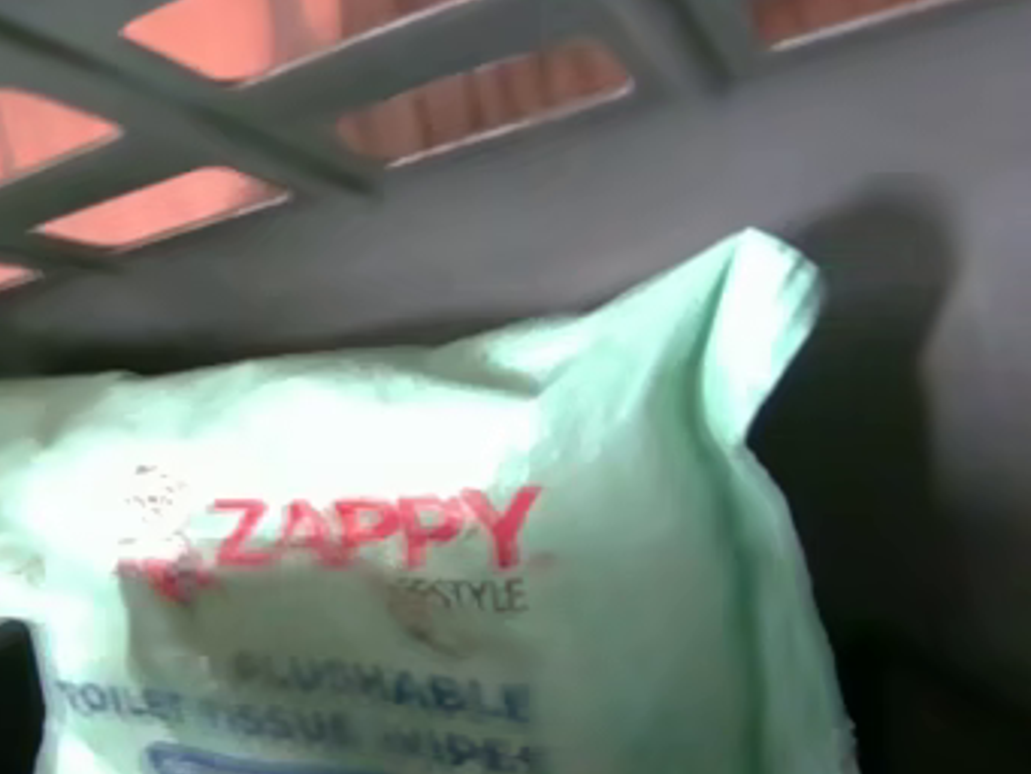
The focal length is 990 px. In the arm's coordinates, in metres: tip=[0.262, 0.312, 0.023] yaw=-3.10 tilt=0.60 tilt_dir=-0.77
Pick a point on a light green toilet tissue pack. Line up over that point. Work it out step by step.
Light green toilet tissue pack: at (403, 575)
Going straight down, the gripper lands at: (429, 678)
Gap right in the image ≈ 0.002 m
Gap up in the image ≈ 0.013 m
Image right, in the arm's axes = (cos(yaw), sin(yaw)) = (cos(-3.10), sin(-3.10)) = (-0.999, -0.042)
Image up, in the arm's axes = (-sin(yaw), cos(yaw)) = (0.042, -0.999)
Move = gap right × image right + gap up × image up = 0.002 × (-0.999, -0.042) + 0.013 × (0.042, -0.999) = (-0.001, -0.013) m
New position = tip + move = (0.262, 0.312) + (-0.001, -0.013) = (0.261, 0.299) m
Length of the move = √((-0.001)² + (-0.013)²) = 0.013 m
Lined up to begin with (within 0.02 m)? 0.013 < 0.02, so yes
